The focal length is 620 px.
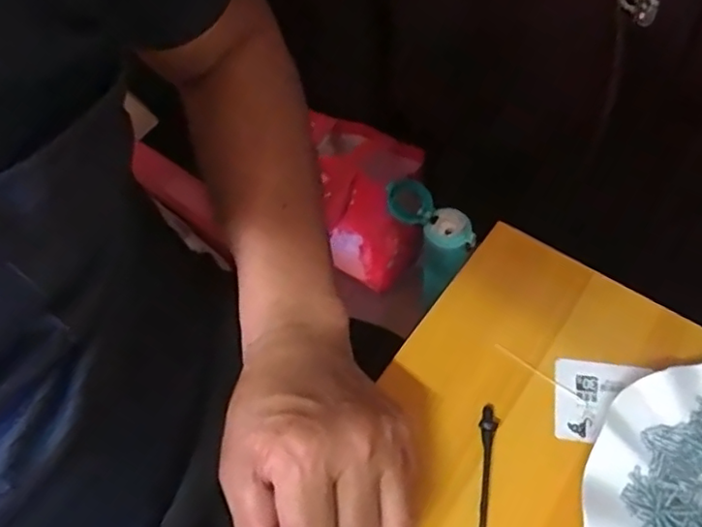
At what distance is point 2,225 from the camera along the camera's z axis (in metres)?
0.241

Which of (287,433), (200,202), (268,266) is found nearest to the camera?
(287,433)

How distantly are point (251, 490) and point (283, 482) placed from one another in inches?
1.49

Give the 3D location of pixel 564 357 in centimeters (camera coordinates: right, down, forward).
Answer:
(12.9, 5.7, 36.1)

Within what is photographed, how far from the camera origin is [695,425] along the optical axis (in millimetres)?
319

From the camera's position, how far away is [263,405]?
0.967 feet

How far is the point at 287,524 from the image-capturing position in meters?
0.264

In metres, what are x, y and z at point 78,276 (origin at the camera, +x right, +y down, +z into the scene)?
(-0.121, 0.006, 0.293)

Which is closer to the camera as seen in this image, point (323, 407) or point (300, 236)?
point (323, 407)

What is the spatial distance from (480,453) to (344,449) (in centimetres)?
10.3

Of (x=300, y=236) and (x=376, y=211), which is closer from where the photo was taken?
(x=300, y=236)

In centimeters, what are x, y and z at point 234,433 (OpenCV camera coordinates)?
(-5.4, 8.1, 30.3)

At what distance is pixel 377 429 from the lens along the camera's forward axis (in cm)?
29.1

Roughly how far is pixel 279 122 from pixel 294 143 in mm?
22

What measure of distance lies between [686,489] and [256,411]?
0.226m

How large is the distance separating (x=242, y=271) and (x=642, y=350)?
9.57 inches

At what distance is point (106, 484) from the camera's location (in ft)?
1.113

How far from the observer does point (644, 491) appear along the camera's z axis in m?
0.307

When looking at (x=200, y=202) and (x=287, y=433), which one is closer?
(x=287, y=433)

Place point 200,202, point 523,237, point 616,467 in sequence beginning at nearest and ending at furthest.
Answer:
point 616,467, point 523,237, point 200,202

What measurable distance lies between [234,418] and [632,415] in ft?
0.691

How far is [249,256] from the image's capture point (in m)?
0.361

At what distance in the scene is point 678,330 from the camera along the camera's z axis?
36.6 centimetres
